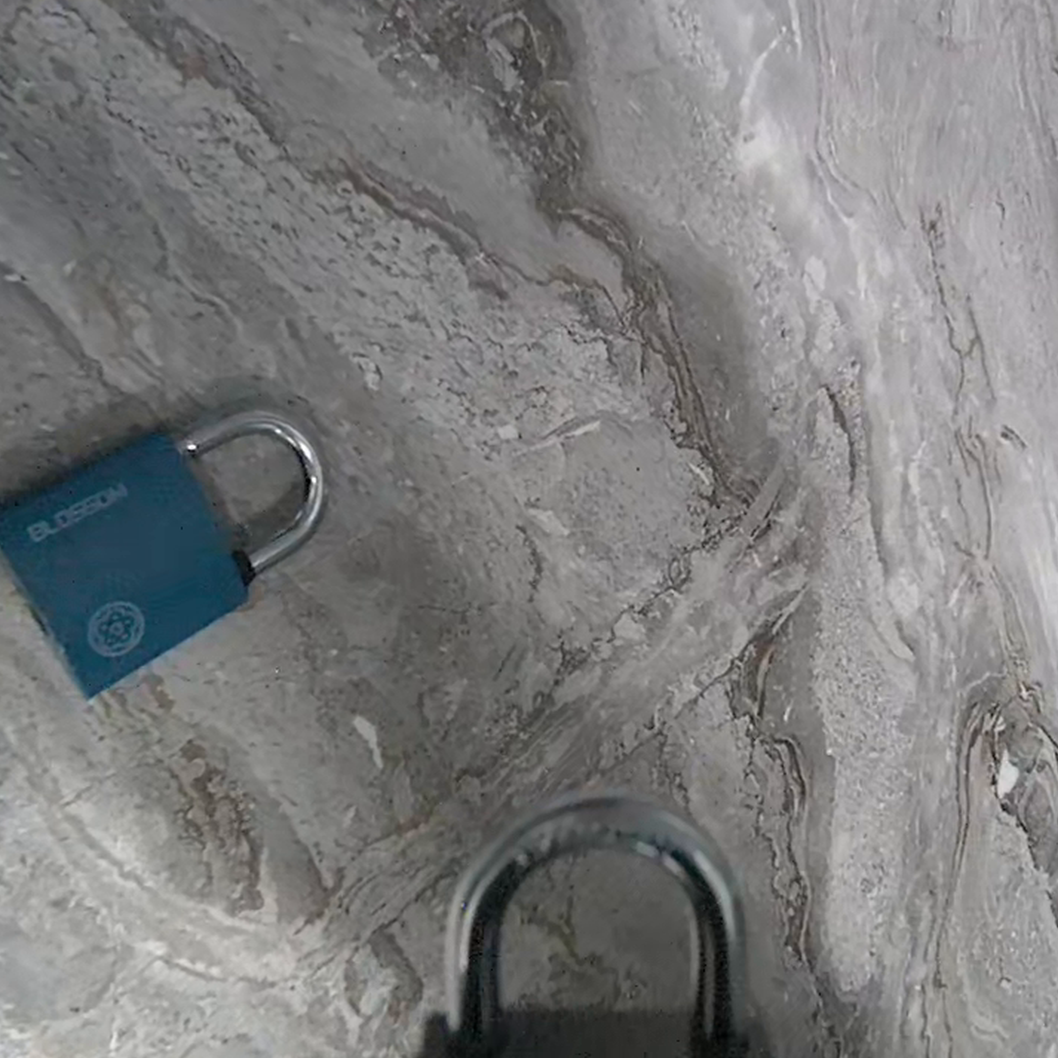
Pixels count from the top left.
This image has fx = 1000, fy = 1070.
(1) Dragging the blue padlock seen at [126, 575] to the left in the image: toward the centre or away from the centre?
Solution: away from the centre
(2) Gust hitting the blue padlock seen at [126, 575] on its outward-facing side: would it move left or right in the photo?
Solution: right
